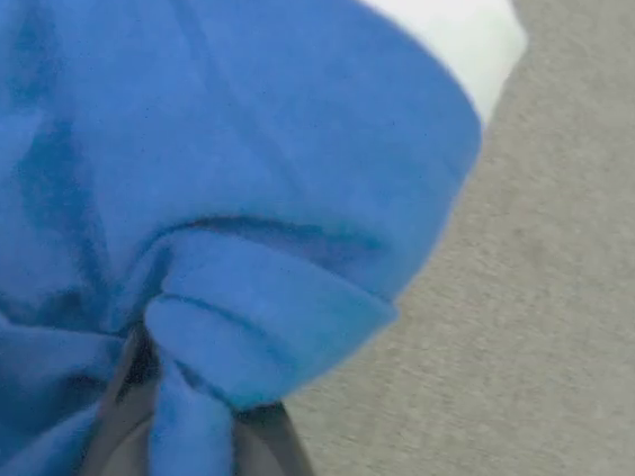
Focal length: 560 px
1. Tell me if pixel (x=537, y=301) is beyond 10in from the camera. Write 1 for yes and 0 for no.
0
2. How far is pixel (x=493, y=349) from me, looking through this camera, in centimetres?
19.5
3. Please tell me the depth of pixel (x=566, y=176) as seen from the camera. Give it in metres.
0.214
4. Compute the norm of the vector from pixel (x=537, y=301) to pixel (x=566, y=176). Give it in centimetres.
4.5
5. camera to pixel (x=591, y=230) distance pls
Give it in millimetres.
216
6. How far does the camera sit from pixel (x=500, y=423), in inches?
7.6
